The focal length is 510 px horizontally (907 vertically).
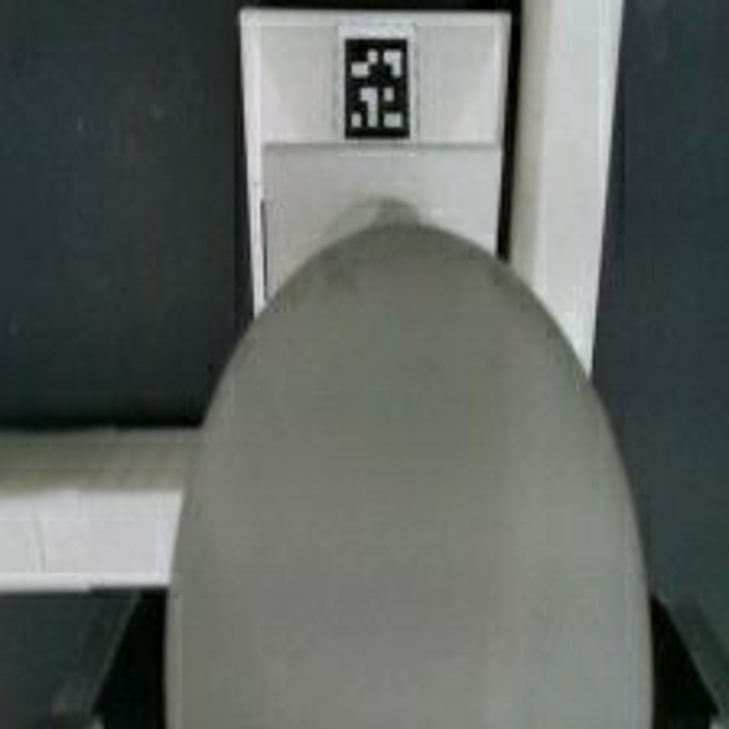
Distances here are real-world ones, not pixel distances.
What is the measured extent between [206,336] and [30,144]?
2.76 inches

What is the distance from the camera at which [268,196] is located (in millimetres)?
123

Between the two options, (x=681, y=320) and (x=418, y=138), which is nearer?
(x=418, y=138)

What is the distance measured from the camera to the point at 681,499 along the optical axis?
0.210 m

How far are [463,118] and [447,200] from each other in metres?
0.048

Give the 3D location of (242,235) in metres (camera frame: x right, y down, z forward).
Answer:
(-0.047, -0.025, 0.188)

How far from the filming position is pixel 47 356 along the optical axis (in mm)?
196

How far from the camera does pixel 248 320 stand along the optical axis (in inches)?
7.64

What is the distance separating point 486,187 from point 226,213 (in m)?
0.102

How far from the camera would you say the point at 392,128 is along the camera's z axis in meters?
0.162

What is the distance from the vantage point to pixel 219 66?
177 millimetres

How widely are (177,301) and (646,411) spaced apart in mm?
182

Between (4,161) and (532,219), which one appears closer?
(532,219)

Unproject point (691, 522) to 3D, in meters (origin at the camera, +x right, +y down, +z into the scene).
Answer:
(0.132, 0.038, 0.212)

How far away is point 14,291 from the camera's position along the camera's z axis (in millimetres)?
192

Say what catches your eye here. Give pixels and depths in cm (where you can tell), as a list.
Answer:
- white bar [82,512]: 17.8 cm
- bulb [392,457]

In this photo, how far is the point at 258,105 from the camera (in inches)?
6.62
